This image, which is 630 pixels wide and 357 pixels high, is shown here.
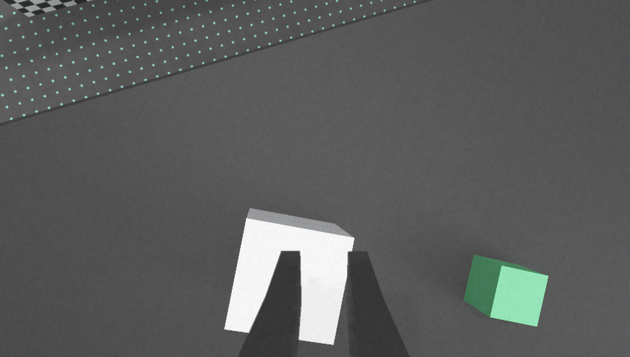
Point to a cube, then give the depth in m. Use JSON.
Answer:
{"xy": [505, 290], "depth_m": 0.199}

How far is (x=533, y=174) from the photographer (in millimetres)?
228

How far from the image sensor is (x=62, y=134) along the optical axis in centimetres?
19.5

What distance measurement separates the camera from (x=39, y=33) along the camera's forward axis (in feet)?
2.445

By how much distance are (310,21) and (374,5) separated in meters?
0.139

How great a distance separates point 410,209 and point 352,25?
0.104m

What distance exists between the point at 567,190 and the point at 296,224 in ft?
0.544

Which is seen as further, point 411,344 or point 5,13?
point 5,13

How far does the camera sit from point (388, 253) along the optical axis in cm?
21.8

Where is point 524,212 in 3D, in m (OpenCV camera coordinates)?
(0.120, 0.019, 0.228)

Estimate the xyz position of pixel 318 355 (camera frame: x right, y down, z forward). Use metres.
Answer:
(0.002, 0.095, 0.214)

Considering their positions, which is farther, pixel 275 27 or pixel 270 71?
pixel 275 27

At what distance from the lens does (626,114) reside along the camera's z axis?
0.773 ft

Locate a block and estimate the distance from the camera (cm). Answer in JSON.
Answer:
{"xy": [316, 271], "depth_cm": 16.6}

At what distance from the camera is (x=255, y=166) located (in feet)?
0.680

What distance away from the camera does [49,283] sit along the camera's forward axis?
19.5 cm

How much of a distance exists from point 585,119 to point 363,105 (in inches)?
5.24

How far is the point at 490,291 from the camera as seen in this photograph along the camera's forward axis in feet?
0.663
